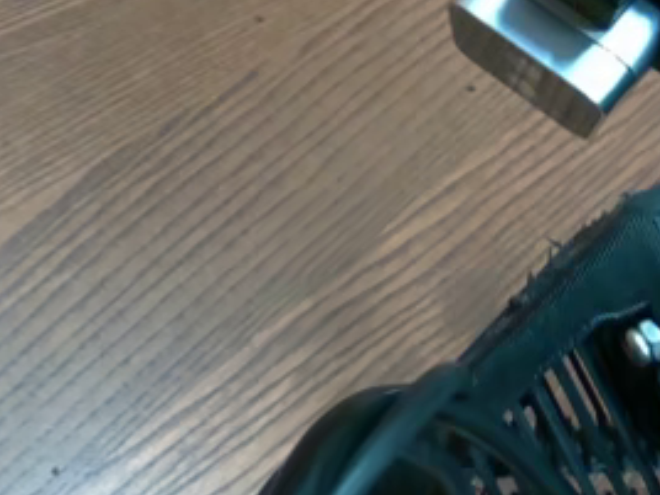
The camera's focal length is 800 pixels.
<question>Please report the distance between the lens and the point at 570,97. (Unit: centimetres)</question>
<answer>Looks like 16.9 cm.</answer>
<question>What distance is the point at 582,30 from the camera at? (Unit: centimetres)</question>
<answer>Roughly 16.4 cm.</answer>
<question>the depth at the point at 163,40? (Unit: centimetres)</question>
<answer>About 45.0 cm.</answer>
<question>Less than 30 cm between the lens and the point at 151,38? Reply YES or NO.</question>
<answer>NO</answer>
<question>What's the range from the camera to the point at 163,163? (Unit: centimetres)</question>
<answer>Its depth is about 40.3 cm.</answer>
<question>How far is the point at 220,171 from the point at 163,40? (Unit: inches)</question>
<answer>It's about 3.7 in.</answer>
